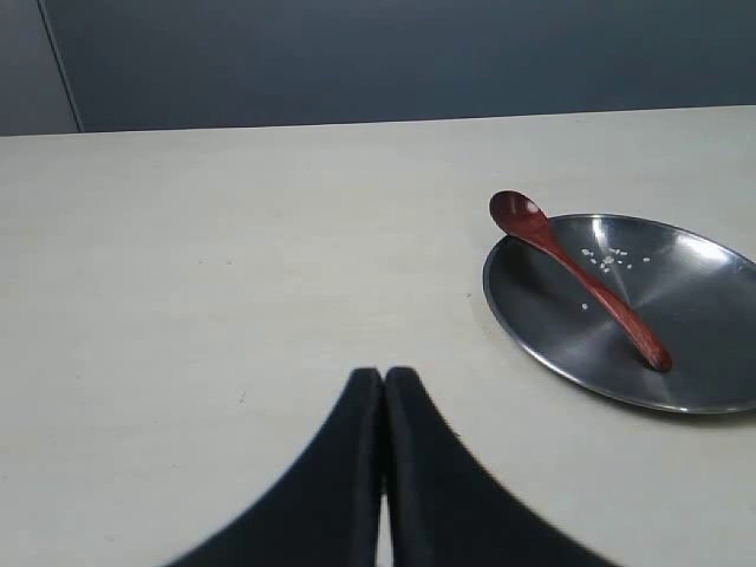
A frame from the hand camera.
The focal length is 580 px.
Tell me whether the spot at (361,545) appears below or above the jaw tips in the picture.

In the picture, the spot at (361,545) is below the jaw tips.

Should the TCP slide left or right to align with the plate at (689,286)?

Right, no doubt.

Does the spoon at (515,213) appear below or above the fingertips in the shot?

The spoon at (515,213) appears above the fingertips in the shot.

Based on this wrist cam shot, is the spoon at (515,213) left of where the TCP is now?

no

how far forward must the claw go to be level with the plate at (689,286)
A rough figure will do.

Still 27 centimeters.

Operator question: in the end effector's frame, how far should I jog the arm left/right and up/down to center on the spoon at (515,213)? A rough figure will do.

You'd move 10 centimeters to the right and 5 centimeters down.

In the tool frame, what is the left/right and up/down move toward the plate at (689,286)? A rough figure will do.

To center the plate at (689,286) on the tool axis, the gripper moves 22 centimeters to the right and 9 centimeters down.

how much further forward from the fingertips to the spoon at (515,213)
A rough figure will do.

About 33 centimeters, forward only.

